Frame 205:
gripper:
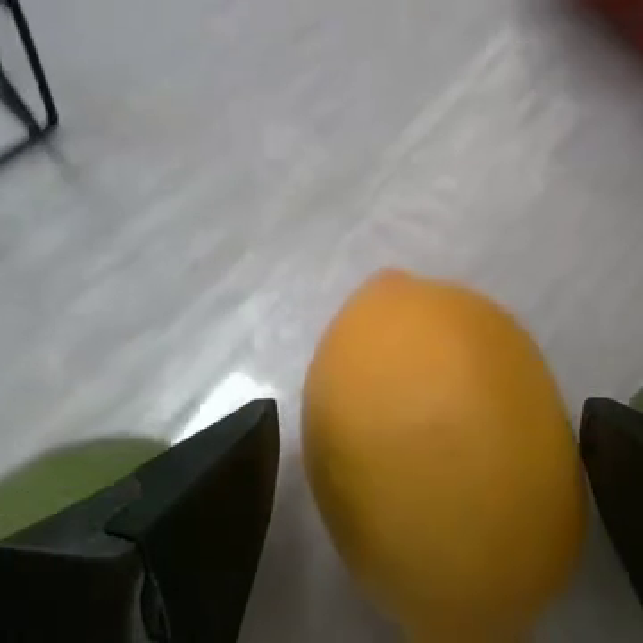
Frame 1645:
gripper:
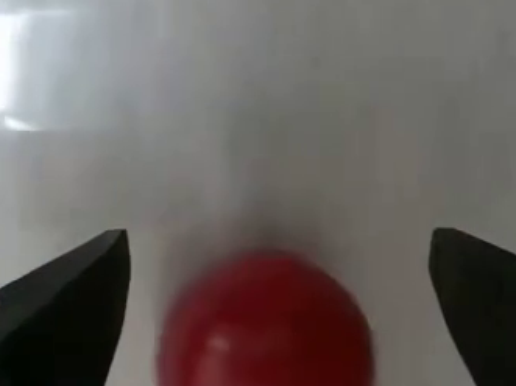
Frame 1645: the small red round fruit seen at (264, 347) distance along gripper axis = 2.5 centimeters
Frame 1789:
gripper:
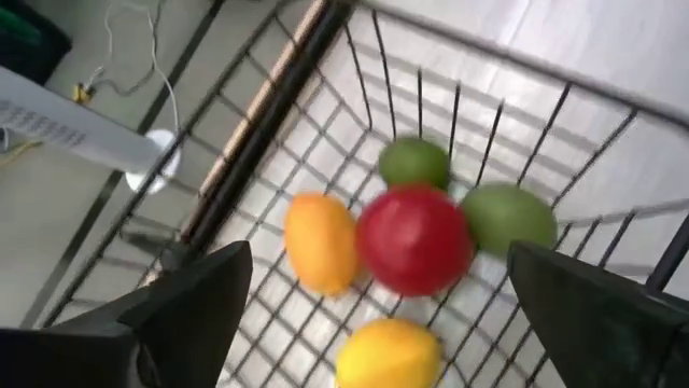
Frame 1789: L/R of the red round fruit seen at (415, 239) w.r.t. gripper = right
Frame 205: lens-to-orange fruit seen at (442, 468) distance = 9.4 centimeters
